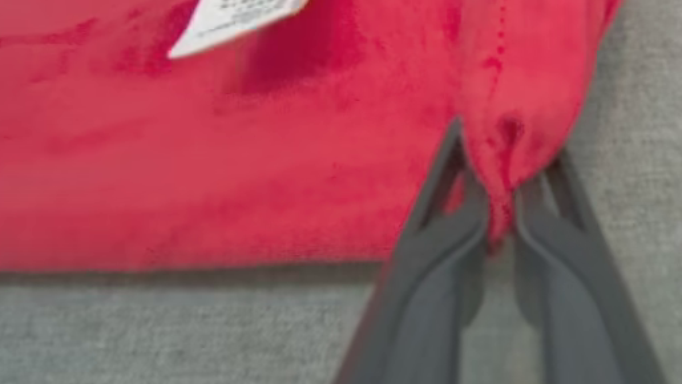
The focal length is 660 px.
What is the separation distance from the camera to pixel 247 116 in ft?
0.494

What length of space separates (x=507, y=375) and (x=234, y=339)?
0.171 ft

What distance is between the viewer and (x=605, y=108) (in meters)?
0.121

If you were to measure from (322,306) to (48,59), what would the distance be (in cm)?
10.2

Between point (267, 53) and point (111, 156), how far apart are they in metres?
0.040

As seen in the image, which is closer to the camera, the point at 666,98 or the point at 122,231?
the point at 666,98

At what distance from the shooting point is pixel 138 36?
0.173 meters

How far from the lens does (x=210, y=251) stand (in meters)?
0.140

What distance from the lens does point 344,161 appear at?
5.22 inches

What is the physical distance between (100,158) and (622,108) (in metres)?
0.114

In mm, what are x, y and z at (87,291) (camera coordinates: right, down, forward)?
(-50, 19, 152)

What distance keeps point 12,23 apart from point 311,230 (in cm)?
12.0

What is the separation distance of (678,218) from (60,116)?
14.2 cm

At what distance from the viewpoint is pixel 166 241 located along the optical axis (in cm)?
14.4

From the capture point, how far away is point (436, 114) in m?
0.128

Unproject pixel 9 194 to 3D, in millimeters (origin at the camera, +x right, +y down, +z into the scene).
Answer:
(-71, -1, 164)

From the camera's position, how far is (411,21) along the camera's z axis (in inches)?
5.64

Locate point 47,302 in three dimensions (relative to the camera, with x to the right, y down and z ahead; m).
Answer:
(-0.059, 0.022, 0.155)

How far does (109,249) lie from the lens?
149mm
